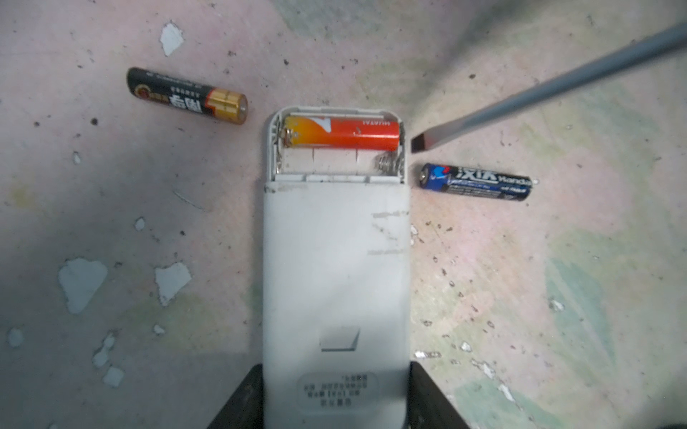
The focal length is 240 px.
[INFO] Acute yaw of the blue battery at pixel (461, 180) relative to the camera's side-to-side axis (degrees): 5
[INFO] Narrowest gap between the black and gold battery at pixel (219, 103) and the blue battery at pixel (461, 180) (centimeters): 7.3
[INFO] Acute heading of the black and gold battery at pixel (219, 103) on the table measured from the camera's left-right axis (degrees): 12
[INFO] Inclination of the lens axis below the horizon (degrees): 82
